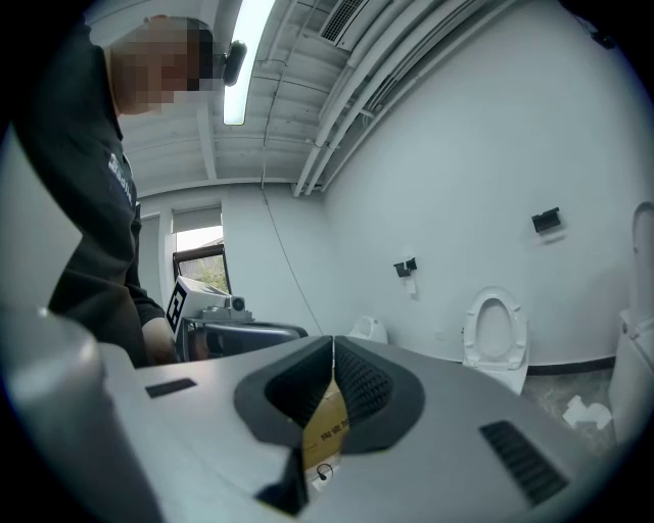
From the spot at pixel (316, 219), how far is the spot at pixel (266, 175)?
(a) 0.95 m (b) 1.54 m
(a) 0.95 m

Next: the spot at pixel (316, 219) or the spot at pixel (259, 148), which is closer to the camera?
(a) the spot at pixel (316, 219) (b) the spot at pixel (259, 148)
(b) the spot at pixel (259, 148)

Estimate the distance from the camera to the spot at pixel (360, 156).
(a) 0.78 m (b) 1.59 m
(b) 1.59 m

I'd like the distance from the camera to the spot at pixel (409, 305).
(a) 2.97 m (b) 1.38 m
(b) 1.38 m

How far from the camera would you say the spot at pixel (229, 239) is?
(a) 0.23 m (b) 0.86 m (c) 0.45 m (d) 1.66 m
(d) 1.66 m

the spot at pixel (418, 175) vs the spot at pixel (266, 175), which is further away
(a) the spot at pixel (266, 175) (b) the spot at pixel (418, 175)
(a) the spot at pixel (266, 175)

